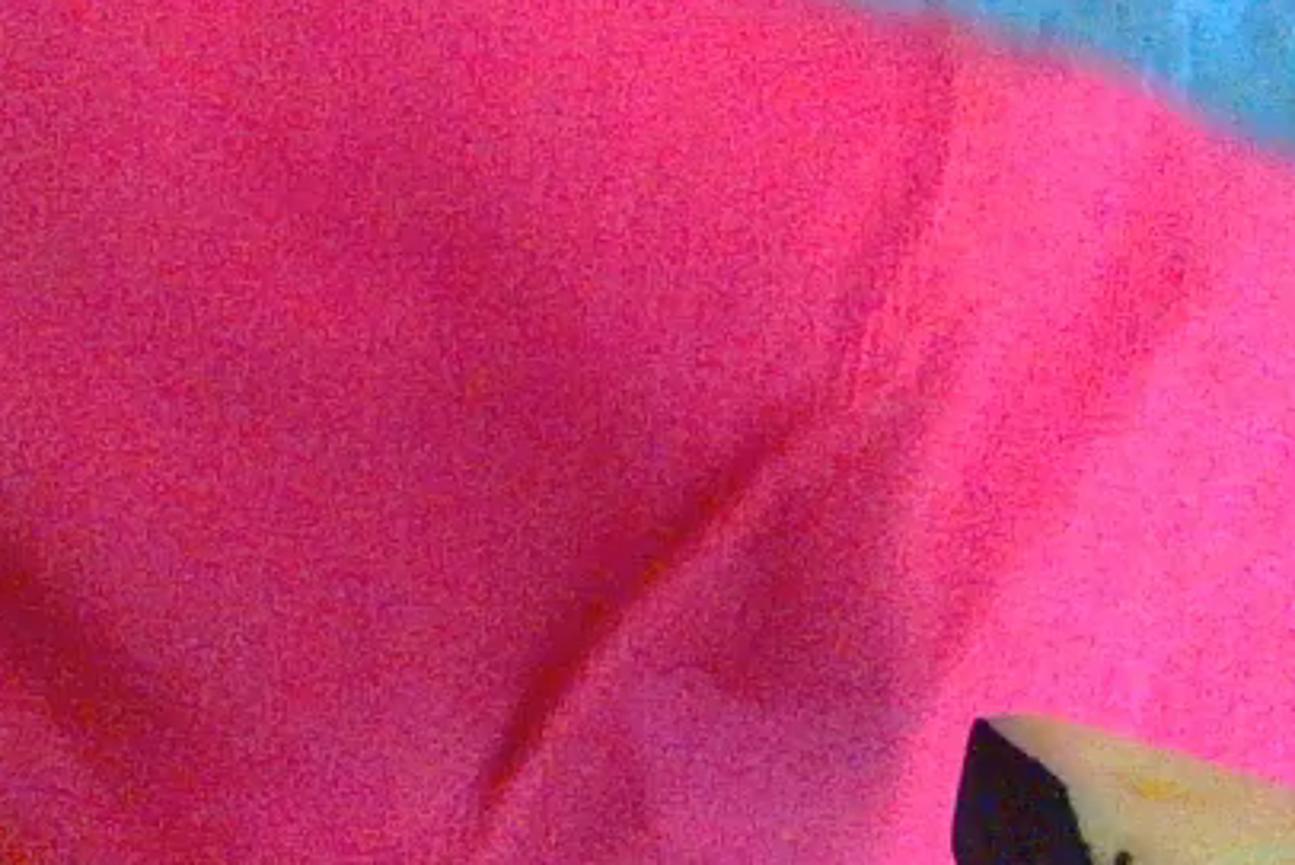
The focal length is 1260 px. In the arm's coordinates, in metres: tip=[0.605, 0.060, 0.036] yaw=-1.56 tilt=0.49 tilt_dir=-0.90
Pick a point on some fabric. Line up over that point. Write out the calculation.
Fabric: pixel (432, 403)
Going straight down, the gripper lands at: (437, 715)
Gap right in the image ≈ 0.001 m
Gap up in the image ≈ 0.027 m
Image right, in the arm's axes = (cos(yaw), sin(yaw)) = (cos(-1.56), sin(-1.56)) = (0.011, -1.000)
Image up, in the arm's axes = (-sin(yaw), cos(yaw)) = (1.000, 0.011)
Move = gap right × image right + gap up × image up = 0.001 × (0.011, -1.000) + 0.027 × (1.000, 0.011) = (0.027, -0.001) m
New position = tip + move = (0.605, 0.060) + (0.027, -0.001) = (0.632, 0.059) m
Distance to move = √(0.027² + (-0.001)²) = 0.027 m
Lined up already (within 0.02 m)? 0.027 ≥ 0.02, so no
